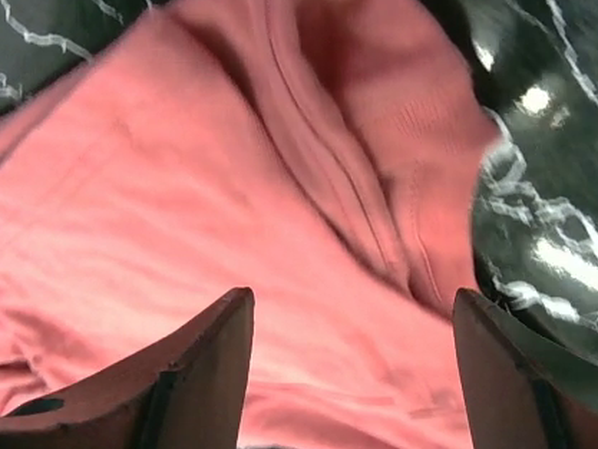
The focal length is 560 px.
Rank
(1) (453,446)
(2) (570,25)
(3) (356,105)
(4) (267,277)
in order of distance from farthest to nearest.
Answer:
(1) (453,446), (4) (267,277), (3) (356,105), (2) (570,25)

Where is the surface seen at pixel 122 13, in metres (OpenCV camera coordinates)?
(-0.042, -0.051, 0.140)

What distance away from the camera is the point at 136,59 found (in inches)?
5.34

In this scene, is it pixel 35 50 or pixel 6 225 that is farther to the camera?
pixel 6 225

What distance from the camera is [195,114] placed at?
5.65 inches

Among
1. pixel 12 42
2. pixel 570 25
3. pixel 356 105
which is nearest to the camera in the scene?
pixel 570 25

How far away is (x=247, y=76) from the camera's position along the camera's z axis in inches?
5.32

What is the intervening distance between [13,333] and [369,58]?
0.231 m

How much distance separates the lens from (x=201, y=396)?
0.104 m

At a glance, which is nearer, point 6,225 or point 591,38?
point 591,38

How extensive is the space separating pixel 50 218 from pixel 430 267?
0.126 meters

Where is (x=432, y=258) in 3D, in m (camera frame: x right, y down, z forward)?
(0.041, 0.011, 0.169)

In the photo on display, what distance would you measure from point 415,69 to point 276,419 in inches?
8.45

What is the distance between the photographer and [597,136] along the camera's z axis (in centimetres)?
13.1

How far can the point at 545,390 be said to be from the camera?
0.079 meters

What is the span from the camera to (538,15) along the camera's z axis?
112 mm

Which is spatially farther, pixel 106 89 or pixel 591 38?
pixel 106 89

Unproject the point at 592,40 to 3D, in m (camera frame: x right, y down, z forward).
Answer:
(0.062, -0.039, 0.113)

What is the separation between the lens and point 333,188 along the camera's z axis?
15.3cm

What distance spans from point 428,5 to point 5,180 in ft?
0.459

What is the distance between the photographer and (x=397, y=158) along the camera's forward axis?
14.2 cm

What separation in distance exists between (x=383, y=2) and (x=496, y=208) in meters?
0.072
